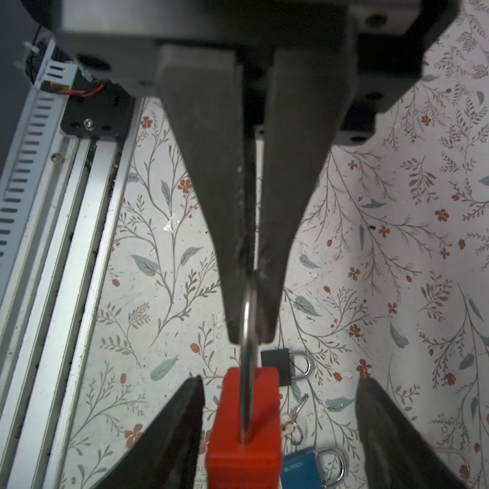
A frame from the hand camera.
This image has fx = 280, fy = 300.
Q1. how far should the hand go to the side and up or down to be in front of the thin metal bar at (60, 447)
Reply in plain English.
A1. Just 0.197m left and 0.181m down.

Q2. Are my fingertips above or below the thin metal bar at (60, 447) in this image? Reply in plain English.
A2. The fingertips appear above the thin metal bar at (60, 447) in the image.

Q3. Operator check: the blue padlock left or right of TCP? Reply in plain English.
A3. It's right for the blue padlock.

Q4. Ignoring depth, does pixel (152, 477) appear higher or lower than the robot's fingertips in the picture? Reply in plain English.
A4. In the picture, pixel (152, 477) appears lower than the robot's fingertips.

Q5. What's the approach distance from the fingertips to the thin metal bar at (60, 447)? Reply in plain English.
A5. About 0.080m along the axis.

